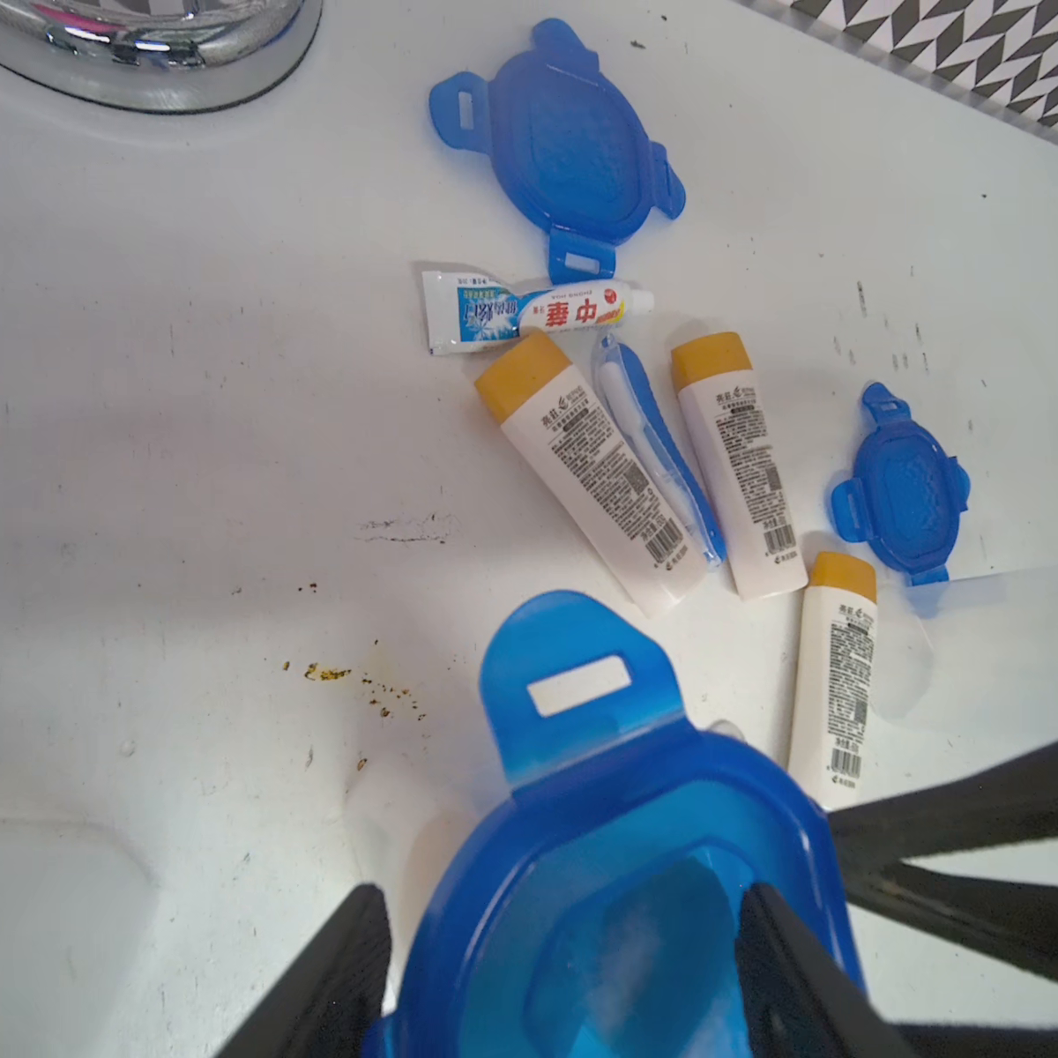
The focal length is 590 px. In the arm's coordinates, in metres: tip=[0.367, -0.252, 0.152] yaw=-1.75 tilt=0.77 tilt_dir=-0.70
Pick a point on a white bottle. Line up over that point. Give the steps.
White bottle: pixel (833, 677)
Where the gripper would land: (375, 782)
Offset right in the image ≈ 0.209 m
Offset up in the image ≈ 0.036 m
Image right, in the arm's axes = (cos(yaw), sin(yaw)) = (cos(-1.75), sin(-1.75)) = (-0.178, -0.984)
Image up, in the arm's axes = (-sin(yaw), cos(yaw)) = (0.984, -0.178)
Move = offset right × image right + offset up × image up = 0.209 × (-0.178, -0.984) + 0.036 × (0.984, -0.178) = (-0.002, -0.212) m
New position = tip + move = (0.367, -0.252) + (-0.002, -0.212) = (0.365, -0.464) m
Length of the move = √((-0.002)² + (-0.212)²) = 0.212 m
Lined up already (within 0.02 m)? 0.212 ≥ 0.02, so no
